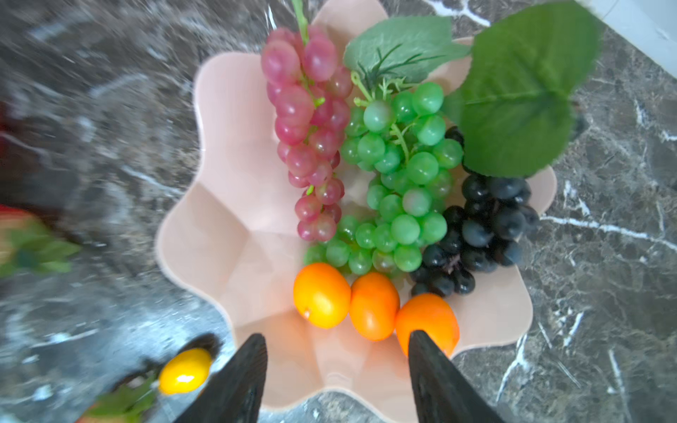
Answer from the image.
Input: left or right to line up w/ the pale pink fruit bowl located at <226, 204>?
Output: left
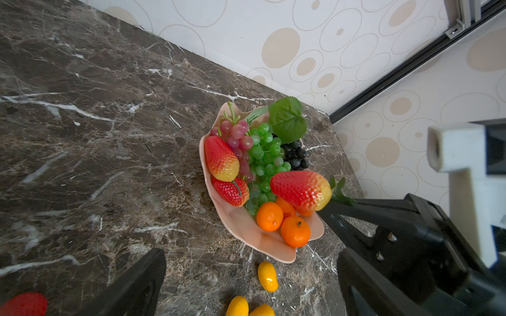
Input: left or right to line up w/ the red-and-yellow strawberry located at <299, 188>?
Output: right
